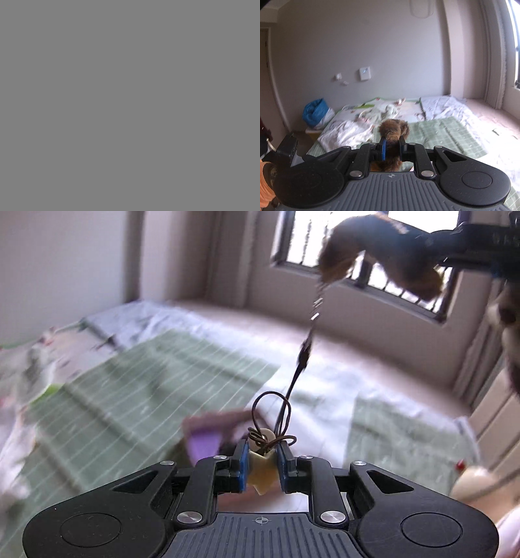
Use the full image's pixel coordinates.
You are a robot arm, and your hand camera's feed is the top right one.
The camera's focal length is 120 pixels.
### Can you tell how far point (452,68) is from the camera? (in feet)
4.5

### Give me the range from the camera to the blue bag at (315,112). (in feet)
4.2

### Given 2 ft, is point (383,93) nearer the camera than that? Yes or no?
no

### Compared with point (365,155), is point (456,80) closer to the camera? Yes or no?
no

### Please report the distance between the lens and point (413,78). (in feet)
5.0

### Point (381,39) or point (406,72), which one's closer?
point (381,39)

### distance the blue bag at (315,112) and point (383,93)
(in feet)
3.0

